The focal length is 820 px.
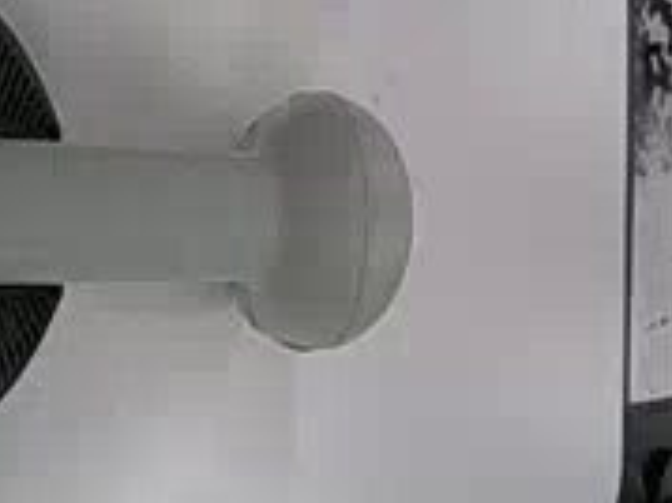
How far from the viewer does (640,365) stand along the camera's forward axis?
2.277 meters

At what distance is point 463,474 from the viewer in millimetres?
368

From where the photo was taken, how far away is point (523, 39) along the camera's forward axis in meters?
0.400

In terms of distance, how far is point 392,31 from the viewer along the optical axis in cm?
32.8

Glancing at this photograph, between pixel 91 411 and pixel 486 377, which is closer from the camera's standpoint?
pixel 91 411

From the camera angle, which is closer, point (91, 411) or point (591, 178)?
point (91, 411)

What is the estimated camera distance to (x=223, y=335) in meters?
0.269

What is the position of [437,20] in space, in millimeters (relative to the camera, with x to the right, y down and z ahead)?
(44, -101, 350)

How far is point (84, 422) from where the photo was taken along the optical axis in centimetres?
23.3

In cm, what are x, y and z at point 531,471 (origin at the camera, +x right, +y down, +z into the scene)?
(9.6, 10.7, 40.9)

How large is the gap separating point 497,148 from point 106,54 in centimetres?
20.7

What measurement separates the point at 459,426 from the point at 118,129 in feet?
0.682

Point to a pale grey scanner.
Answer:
(324, 223)

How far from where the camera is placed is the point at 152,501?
0.251 meters

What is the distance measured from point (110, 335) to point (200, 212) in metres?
0.057

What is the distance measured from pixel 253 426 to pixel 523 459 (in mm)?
176

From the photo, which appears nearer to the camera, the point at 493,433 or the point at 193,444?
the point at 193,444

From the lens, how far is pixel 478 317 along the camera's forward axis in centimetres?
37.4
